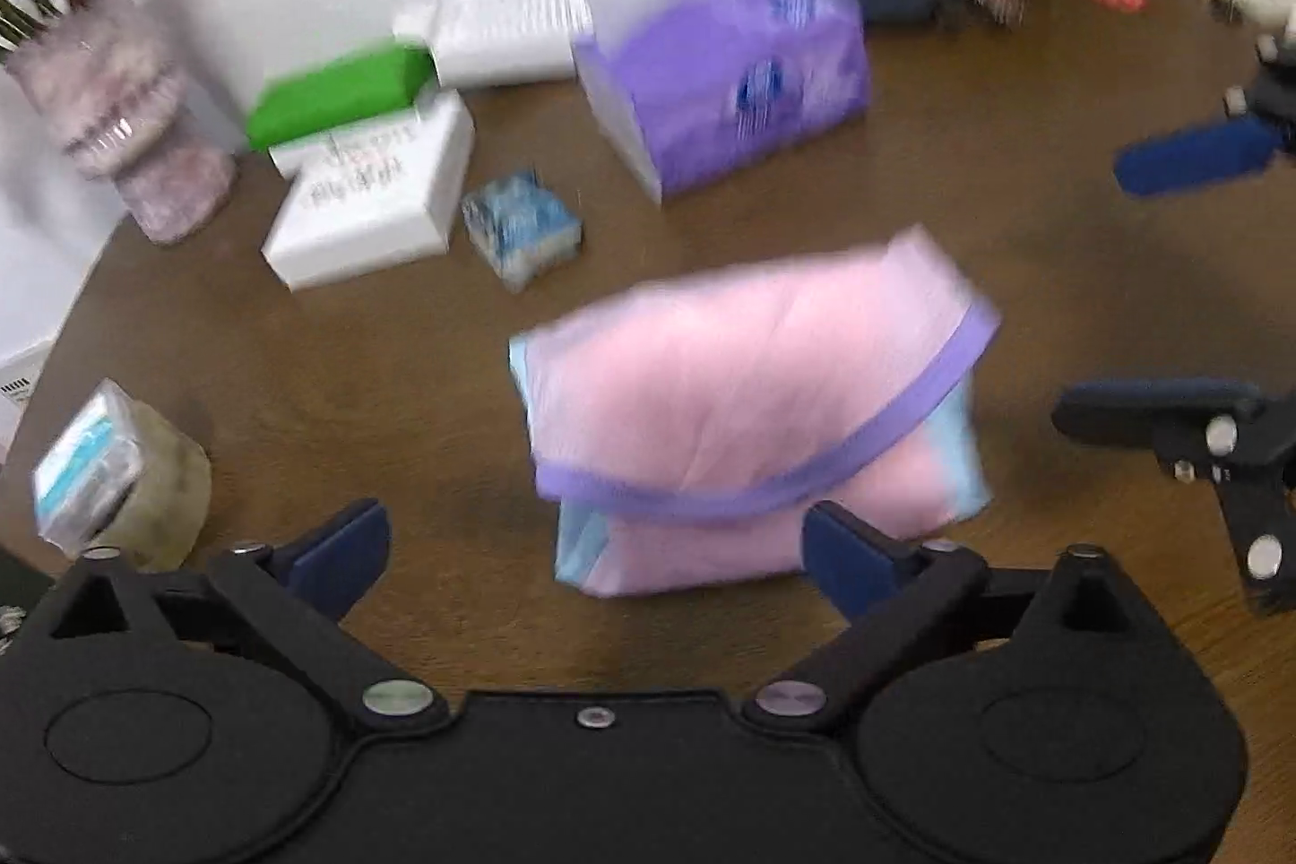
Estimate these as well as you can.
### If your gaze crosses the photo side to side and lands on the small blue packet located at (521, 228) earlier than the purple tissue pack, which edge is it heading toward, right or left?
right

### Which of the small blue packet located at (521, 228) or the purple tissue pack survives longer if the picture is cropped upward from its bottom?
the purple tissue pack

### Pushing the purple tissue pack in a straight line until it touches the small blue packet located at (521, 228): which way does the purple tissue pack travel in the camera's view, right or left?
left

### Suppose a haze effect is added that grows stronger toward the bottom of the picture; which of the purple tissue pack or the small blue packet located at (521, 228) looks hazier?
the small blue packet

